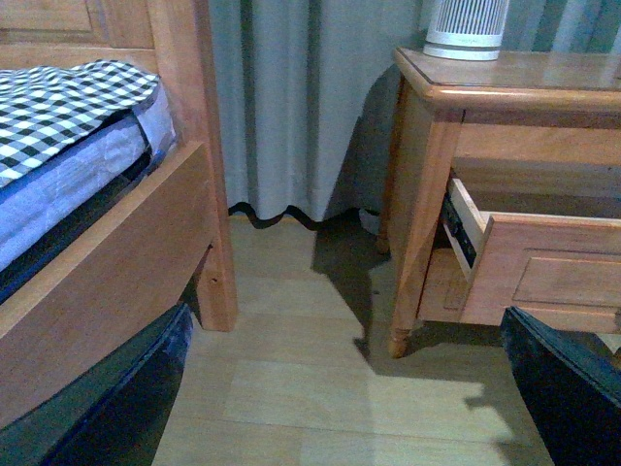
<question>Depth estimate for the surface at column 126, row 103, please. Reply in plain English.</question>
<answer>The camera sees the surface at column 126, row 103 at a depth of 40.9 cm.</answer>
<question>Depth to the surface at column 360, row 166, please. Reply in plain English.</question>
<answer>Measured from the camera, the surface at column 360, row 166 is 100.7 cm away.</answer>
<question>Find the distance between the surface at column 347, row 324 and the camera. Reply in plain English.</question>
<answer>The range from the camera to the surface at column 347, row 324 is 79.4 cm.</answer>
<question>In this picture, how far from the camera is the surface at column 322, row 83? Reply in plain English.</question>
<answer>The z-distance from the camera to the surface at column 322, row 83 is 86.2 cm.</answer>
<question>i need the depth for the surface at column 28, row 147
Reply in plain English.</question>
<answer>The depth of the surface at column 28, row 147 is 30.2 cm.</answer>
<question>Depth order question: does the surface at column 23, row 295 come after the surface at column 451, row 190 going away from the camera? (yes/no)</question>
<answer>No</answer>
